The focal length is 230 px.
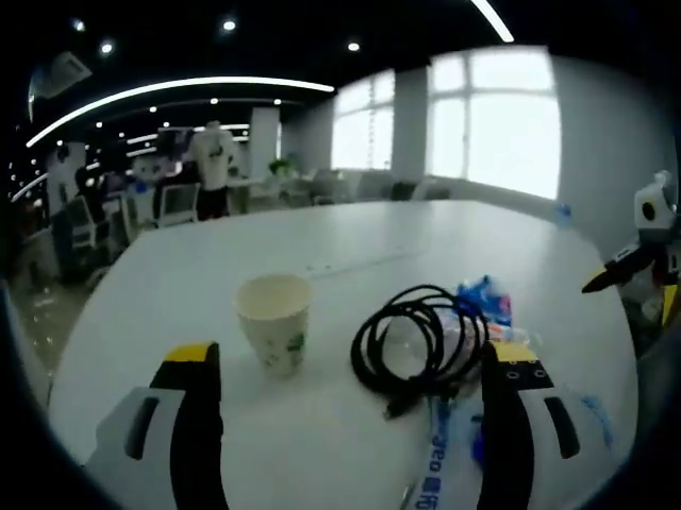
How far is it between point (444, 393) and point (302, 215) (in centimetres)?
78.8

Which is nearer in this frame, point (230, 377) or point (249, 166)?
point (230, 377)

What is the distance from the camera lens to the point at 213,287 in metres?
0.321

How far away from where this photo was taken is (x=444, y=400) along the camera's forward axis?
0.419 ft

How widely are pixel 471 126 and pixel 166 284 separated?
2804 mm

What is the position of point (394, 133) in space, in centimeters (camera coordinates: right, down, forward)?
(66.6, -170.5, 295.7)

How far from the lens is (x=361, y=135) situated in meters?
3.564

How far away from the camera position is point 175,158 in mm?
2089

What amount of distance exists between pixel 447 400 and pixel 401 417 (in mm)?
45

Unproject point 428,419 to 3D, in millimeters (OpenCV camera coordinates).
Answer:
(66, 141, 140)

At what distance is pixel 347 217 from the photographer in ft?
2.694

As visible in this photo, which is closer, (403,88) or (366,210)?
(366,210)

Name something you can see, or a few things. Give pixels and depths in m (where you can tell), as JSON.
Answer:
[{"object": "clear plastic bag", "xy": [468, 324]}, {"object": "coiled black cable", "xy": [421, 345]}, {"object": "white table", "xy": [352, 251], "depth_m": 0.503}, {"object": "white paper cup", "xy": [273, 339], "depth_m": 0.160}]

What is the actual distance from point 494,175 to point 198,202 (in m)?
3.153

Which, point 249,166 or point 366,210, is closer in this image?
point 366,210

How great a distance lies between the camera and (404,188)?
95.47 inches

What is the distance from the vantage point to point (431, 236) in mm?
641

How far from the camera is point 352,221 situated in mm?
769
